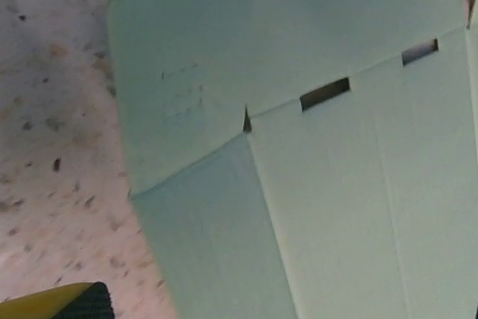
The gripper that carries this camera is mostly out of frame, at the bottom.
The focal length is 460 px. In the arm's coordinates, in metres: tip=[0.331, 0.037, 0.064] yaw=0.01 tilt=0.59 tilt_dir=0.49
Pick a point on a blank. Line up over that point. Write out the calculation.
Blank: at (382, 164)
Spot straight below the gripper: (203, 220)
Gap right in the picture ≈ 0.068 m
Gap up in the picture ≈ 0.009 m
Picture right, in the arm's axes = (cos(yaw), sin(yaw)) = (cos(0.01), sin(0.01)) = (1.000, 0.010)
Picture up, in the arm's axes = (-sin(yaw), cos(yaw)) = (-0.010, 1.000)
Move = gap right * picture right + gap up * picture up = 0.068 * (1.000, 0.010) + 0.009 * (-0.010, 1.000) = (0.068, 0.010) m
Goal = tip + move = (0.331, 0.037) + (0.068, 0.010) = (0.399, 0.047) m
Distance to move = sqrt(0.068^2 + 0.010^2) = 0.069 m
Lined up before moving (within 0.02 m)? 0.069 >= 0.02, so no
